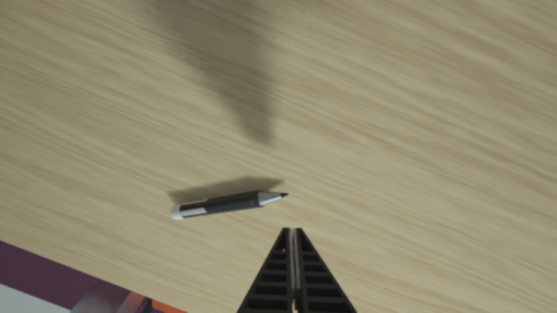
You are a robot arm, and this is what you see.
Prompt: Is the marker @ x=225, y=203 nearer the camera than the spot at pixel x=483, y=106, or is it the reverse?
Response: spot at pixel x=483, y=106

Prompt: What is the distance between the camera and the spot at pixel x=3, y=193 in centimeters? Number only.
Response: 24.0

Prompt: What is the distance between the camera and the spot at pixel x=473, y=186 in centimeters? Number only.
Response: 12.2

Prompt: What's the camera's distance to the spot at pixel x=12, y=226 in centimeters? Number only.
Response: 28.6

